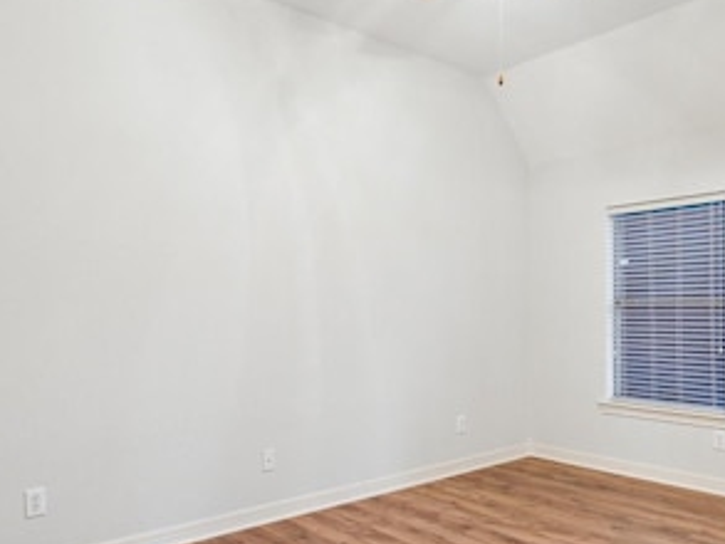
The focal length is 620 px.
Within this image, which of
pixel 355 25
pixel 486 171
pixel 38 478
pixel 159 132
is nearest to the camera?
pixel 38 478

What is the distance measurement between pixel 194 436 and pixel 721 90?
3803 millimetres

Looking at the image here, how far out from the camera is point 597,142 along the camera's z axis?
478 cm

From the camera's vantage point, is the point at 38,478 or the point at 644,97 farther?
the point at 644,97

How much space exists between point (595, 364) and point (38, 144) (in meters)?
3.92

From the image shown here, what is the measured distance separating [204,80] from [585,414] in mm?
3554

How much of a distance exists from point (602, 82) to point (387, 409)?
2.68 metres

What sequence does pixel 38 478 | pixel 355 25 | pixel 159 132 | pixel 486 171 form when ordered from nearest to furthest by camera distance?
pixel 38 478 < pixel 159 132 < pixel 355 25 < pixel 486 171

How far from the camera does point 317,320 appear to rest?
3842 millimetres

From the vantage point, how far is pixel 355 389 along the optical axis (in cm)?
398

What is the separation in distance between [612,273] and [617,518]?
1.95 m

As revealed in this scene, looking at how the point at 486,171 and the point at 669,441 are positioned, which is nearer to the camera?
the point at 669,441

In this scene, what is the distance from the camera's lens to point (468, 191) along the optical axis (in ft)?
15.8

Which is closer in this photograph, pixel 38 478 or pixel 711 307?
pixel 38 478

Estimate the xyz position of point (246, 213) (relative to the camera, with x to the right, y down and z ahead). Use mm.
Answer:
(-651, -304, 3591)

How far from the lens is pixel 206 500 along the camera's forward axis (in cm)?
329

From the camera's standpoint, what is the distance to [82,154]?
3.06m

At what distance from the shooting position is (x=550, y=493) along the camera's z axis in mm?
3978

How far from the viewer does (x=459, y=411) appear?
15.0 ft

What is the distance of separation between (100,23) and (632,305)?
390 cm

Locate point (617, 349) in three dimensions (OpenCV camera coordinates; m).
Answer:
(1.96, 0.62, 4.72)

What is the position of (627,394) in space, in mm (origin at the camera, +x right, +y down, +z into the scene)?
(2026, 957, 4651)

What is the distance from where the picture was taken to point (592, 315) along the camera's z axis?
4773mm
